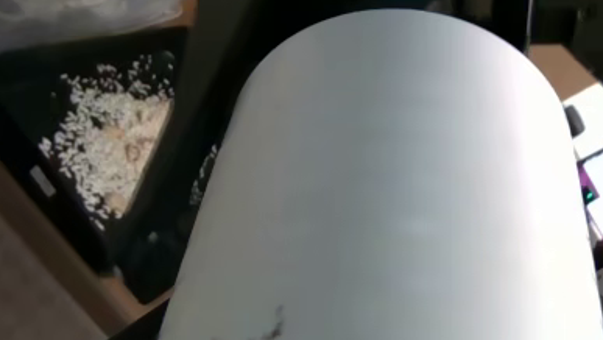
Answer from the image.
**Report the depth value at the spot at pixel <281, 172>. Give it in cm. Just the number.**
6.6

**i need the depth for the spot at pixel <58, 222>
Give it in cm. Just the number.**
38.9

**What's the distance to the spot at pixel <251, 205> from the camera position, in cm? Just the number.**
6.6

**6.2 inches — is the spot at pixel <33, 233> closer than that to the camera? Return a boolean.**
False

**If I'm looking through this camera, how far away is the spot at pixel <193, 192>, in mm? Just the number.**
108

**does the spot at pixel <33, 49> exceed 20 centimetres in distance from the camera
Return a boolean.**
True

